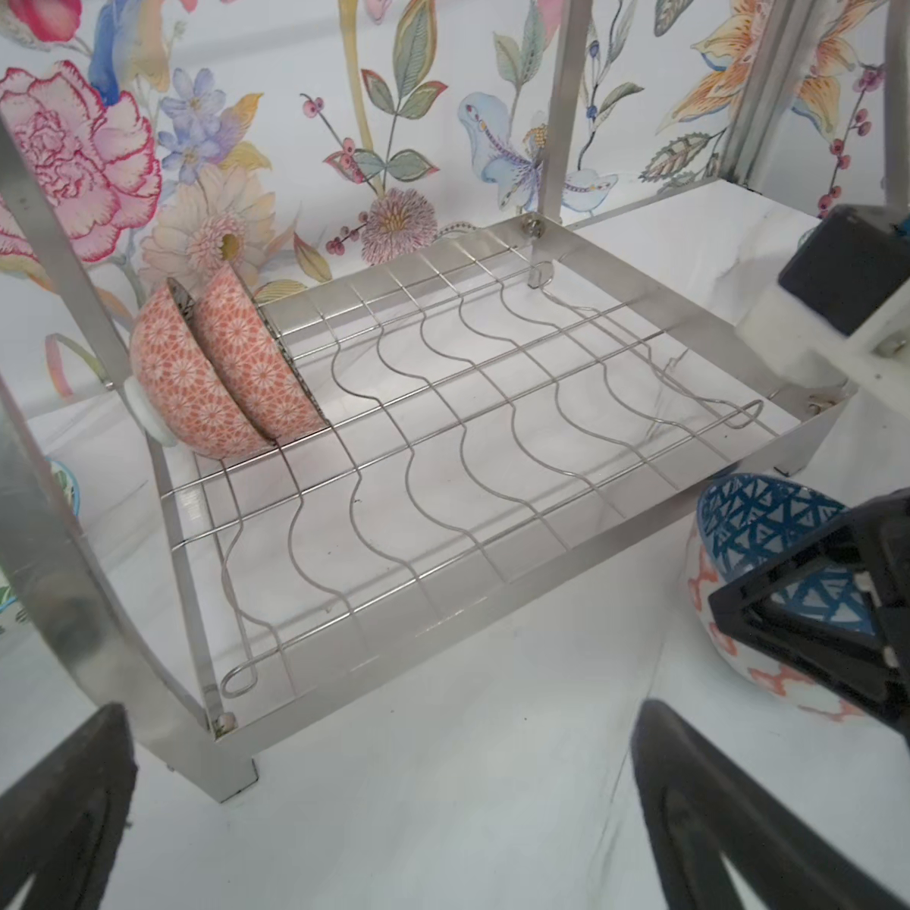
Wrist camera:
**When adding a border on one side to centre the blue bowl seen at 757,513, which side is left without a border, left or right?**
left

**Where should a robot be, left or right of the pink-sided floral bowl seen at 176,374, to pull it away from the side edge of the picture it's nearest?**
right

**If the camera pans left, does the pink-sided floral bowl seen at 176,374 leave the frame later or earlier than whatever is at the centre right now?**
later

